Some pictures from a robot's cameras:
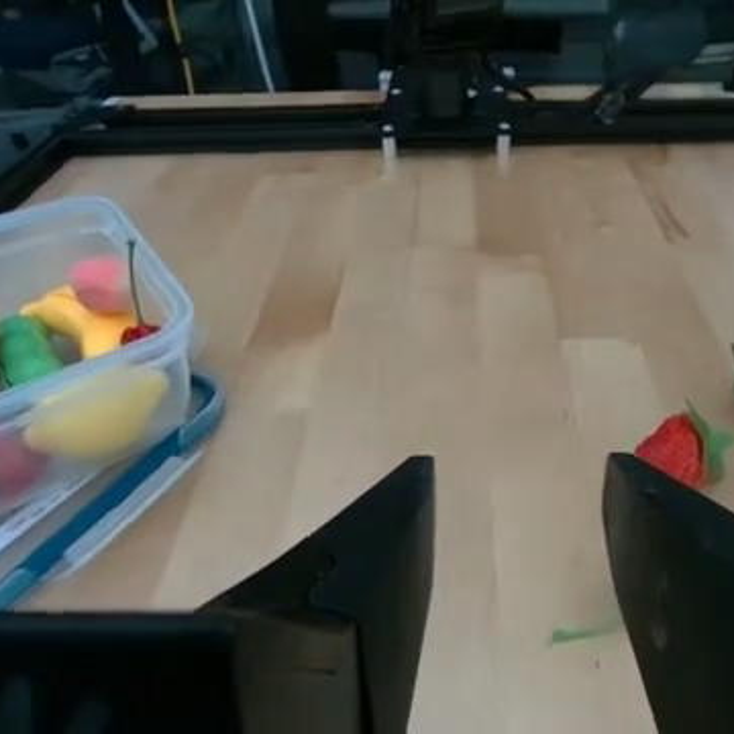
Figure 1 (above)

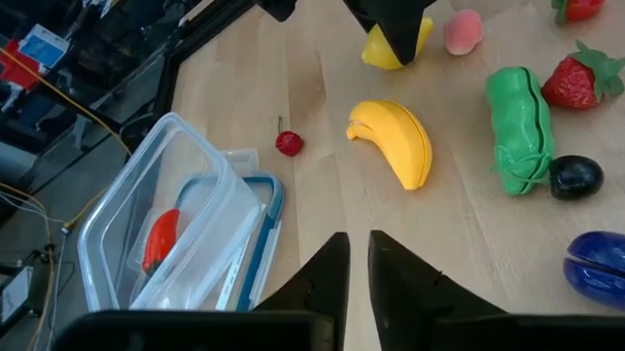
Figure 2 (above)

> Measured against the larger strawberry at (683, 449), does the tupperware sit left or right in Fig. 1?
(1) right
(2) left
2
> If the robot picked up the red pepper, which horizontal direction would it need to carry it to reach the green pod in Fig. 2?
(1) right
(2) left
1
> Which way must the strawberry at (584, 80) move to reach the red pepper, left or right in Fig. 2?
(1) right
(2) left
2
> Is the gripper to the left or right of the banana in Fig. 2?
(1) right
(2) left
2
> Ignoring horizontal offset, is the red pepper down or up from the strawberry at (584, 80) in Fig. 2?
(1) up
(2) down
2
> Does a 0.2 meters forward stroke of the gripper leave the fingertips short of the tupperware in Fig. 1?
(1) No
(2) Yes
2
